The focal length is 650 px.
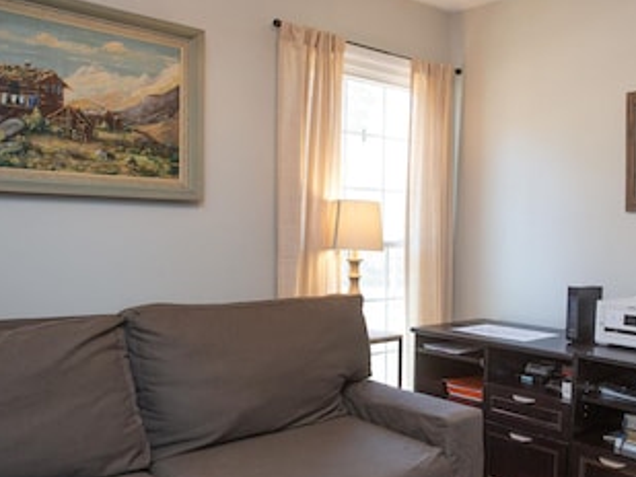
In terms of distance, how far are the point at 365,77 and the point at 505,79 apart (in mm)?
759

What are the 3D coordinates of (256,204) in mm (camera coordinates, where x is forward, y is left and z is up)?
(3121, 259, 148)

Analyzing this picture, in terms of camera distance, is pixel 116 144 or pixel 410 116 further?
pixel 410 116

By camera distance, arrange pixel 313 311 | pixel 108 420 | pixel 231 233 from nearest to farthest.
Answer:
pixel 108 420 → pixel 313 311 → pixel 231 233

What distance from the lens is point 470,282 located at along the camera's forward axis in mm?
3645

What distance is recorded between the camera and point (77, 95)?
2.72 m

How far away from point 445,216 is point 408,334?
697mm

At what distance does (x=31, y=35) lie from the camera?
2636mm

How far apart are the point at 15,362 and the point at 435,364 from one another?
184cm

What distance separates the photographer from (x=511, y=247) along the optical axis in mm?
3408

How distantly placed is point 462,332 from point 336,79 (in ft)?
4.46

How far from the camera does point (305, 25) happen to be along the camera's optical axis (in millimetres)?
3236

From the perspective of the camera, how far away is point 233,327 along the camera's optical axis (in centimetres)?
239

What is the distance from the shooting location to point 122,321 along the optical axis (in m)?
2.31

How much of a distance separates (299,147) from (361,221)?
0.46m

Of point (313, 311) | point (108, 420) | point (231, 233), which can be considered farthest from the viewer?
point (231, 233)

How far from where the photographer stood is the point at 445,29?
148 inches

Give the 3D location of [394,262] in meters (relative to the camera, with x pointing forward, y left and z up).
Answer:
(3.57, -0.43, -0.13)

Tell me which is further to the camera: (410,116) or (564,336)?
(410,116)

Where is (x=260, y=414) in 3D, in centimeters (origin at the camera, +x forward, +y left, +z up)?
(231, 19, -62)

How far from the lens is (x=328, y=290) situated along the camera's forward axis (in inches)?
127

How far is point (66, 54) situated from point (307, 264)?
4.16ft

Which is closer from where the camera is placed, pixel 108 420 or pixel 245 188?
pixel 108 420
